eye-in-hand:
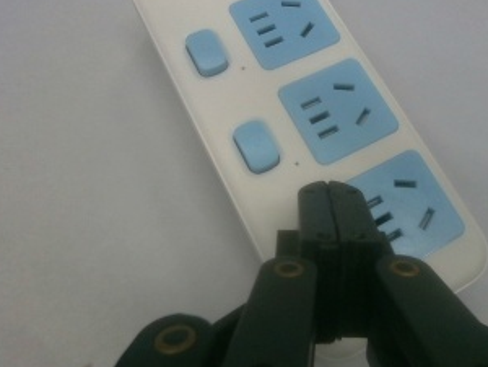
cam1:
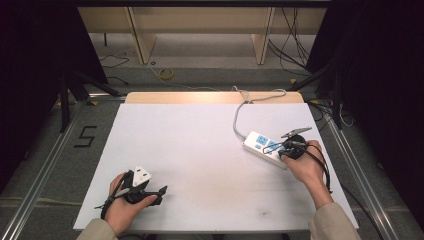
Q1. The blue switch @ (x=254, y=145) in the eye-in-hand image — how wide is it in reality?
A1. 0.013 m.

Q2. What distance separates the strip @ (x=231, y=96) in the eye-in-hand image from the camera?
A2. 0.126 m.

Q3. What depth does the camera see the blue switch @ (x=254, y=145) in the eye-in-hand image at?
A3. 0.119 m.

